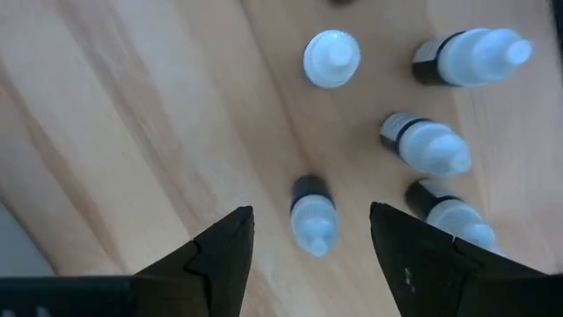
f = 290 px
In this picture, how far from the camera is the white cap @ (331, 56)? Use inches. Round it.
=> 3in from the camera.
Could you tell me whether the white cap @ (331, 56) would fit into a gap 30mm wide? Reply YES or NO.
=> YES
